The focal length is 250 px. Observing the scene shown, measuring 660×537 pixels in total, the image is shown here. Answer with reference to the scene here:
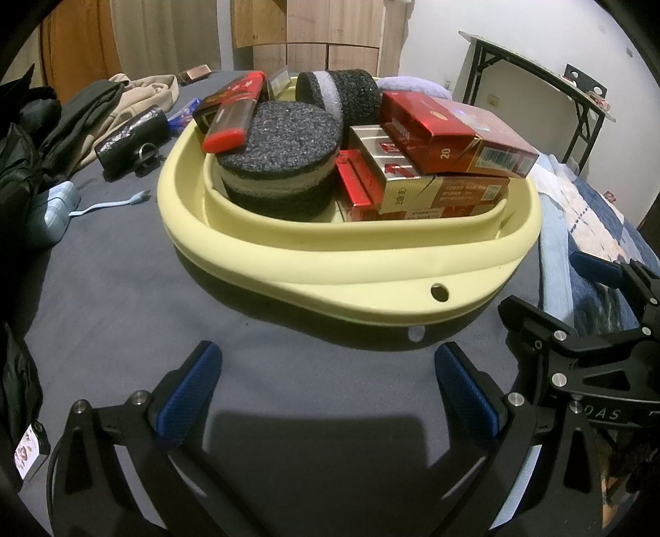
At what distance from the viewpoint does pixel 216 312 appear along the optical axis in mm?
110

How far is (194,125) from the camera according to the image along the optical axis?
135mm

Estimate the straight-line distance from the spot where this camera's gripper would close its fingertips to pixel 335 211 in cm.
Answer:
6.7

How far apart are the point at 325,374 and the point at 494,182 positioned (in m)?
0.128

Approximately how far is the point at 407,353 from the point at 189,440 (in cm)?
10.4

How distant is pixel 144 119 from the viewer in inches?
6.20

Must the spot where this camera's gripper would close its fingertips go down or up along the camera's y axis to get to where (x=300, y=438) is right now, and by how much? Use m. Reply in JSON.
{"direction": "down", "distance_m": 0.031}

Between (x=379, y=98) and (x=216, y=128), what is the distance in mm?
99

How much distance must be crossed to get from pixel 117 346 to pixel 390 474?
0.460 ft

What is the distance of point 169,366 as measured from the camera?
0.093m

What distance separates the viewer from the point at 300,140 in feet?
0.328

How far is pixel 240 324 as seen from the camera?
4.25 inches

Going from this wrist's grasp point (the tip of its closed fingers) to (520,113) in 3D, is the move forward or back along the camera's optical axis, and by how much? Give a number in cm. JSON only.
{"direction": "forward", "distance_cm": 97.6}

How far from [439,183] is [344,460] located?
0.124 metres

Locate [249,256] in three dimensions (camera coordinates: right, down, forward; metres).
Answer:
(-0.026, -0.005, 0.082)

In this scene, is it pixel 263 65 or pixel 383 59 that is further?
pixel 263 65

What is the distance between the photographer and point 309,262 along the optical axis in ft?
0.266

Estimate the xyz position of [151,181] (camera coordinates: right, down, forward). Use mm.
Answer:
(-144, -73, 161)

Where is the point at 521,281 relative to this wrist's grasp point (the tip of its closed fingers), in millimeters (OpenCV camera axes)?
(139, -28, 14)

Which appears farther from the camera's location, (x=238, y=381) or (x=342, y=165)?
(x=342, y=165)

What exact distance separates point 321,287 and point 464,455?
0.099 m

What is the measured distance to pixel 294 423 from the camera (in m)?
0.088

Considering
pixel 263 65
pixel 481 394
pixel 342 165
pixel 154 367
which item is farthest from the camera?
pixel 263 65

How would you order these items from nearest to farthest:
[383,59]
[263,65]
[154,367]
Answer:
[154,367] → [383,59] → [263,65]

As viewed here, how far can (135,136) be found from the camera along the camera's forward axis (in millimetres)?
155

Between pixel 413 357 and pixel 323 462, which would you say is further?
pixel 413 357

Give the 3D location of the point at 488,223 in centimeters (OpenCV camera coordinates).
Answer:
(7.9, -2.4, 10.6)
